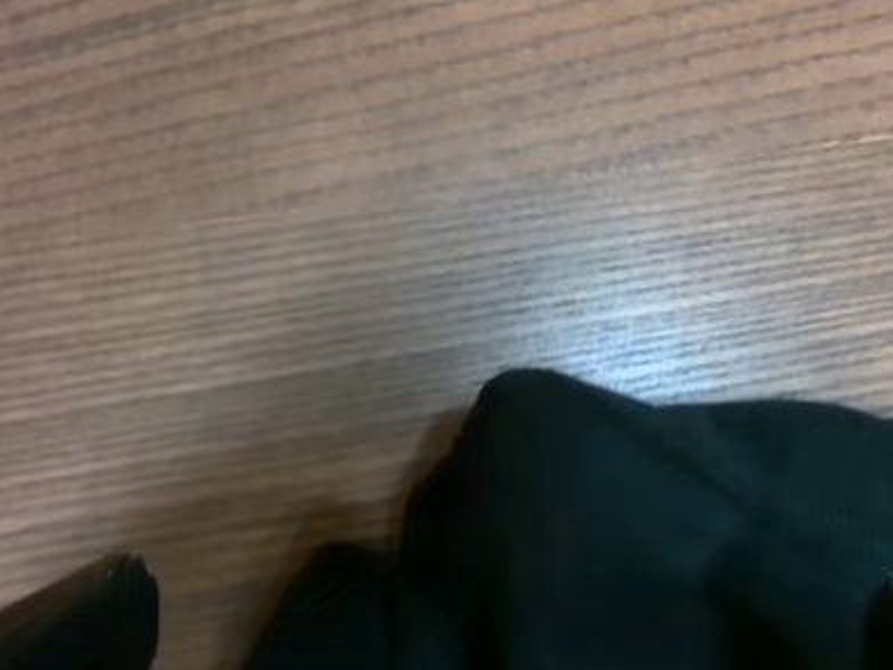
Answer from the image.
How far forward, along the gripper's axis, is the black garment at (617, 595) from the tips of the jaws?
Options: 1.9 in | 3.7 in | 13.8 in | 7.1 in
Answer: 1.9 in
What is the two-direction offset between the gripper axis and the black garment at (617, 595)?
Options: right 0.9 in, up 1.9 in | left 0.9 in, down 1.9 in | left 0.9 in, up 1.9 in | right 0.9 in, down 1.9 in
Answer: right 0.9 in, down 1.9 in
